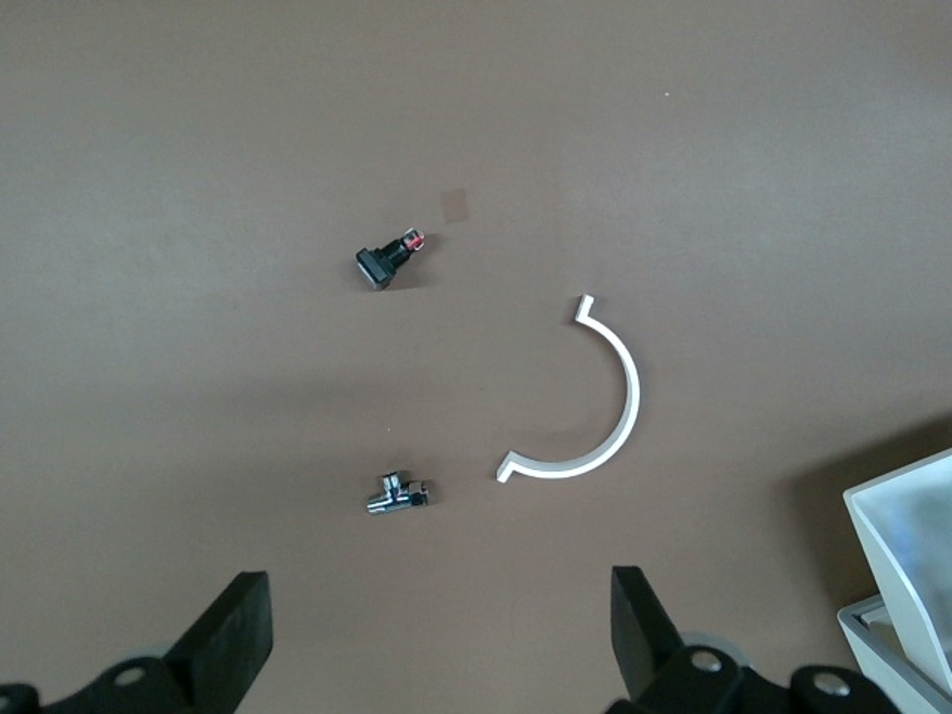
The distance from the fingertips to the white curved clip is 16 inches.
